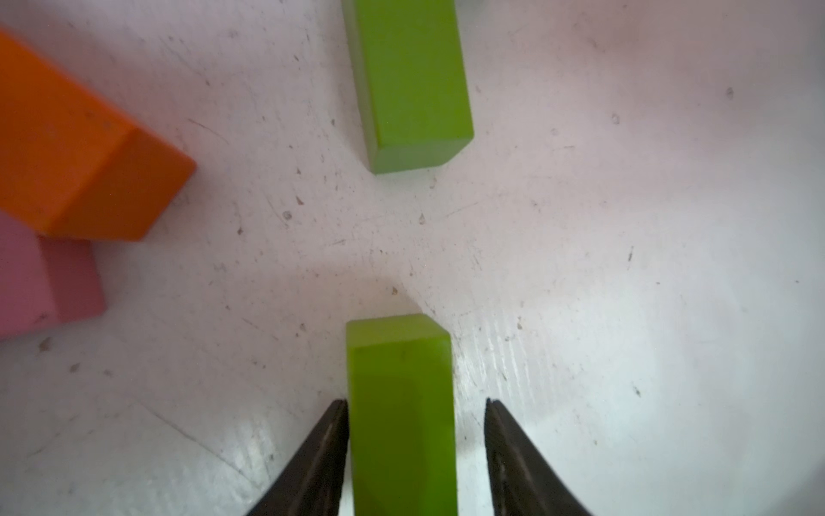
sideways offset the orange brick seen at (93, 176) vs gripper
Left 6.9 cm.
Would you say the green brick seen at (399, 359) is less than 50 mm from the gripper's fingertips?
Yep.
